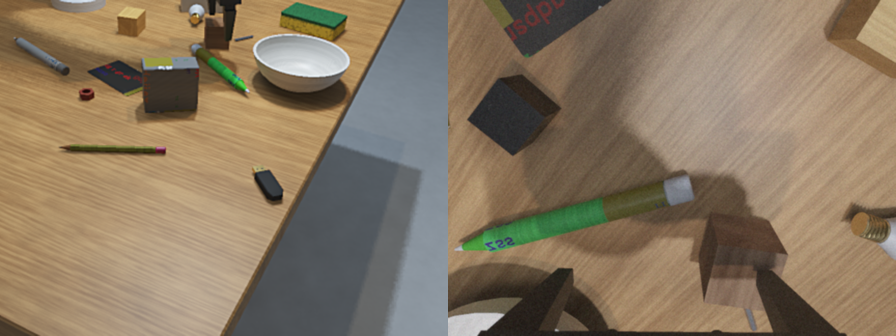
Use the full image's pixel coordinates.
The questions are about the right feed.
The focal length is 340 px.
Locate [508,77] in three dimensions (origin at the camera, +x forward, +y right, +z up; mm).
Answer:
(160, -76, 42)

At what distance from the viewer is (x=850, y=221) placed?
20.3 centimetres

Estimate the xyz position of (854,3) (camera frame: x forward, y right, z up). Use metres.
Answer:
(0.159, 0.085, 0.076)

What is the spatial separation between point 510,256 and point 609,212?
0.255 feet

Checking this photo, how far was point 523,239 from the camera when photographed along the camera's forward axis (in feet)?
0.626

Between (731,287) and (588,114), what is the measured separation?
0.117 m

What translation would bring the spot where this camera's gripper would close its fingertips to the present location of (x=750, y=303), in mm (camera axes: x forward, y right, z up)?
(16, 44, -19)

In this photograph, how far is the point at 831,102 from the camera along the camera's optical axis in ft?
0.592

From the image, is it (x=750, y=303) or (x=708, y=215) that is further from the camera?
(x=708, y=215)

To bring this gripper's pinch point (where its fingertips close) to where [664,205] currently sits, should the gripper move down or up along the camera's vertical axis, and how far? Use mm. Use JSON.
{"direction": "up", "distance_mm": 31}

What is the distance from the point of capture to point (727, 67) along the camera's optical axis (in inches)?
6.87

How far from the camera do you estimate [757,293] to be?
17.7cm

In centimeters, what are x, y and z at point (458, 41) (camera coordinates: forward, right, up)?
(17.0, -10.6, 6.3)

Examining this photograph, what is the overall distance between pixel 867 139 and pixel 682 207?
108mm

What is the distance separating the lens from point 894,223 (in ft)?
0.611

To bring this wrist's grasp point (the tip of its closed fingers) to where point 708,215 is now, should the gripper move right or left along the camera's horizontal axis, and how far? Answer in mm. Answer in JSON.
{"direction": "right", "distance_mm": 25}

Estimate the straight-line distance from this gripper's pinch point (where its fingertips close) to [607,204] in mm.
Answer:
50

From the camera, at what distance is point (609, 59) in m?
0.173

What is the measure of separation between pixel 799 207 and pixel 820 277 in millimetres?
52

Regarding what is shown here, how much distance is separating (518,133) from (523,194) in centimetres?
5.1

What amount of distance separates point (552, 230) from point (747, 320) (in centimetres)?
13.9

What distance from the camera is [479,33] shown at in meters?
0.169

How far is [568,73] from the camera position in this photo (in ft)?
0.575
